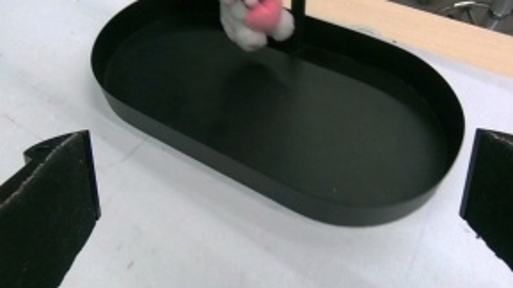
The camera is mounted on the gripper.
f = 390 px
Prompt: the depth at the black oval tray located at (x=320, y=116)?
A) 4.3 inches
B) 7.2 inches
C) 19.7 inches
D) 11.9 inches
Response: D

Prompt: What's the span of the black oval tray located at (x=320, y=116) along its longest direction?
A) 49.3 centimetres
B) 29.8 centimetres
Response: B

